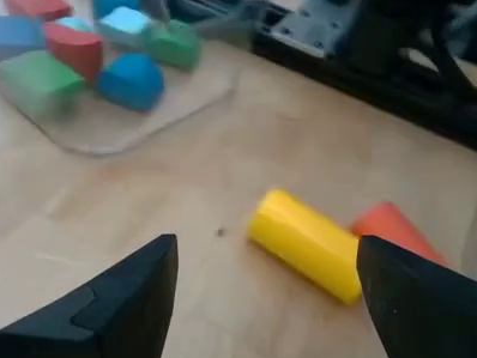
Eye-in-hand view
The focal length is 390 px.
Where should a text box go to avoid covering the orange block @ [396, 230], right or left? left
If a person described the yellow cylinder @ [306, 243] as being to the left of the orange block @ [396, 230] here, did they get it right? yes
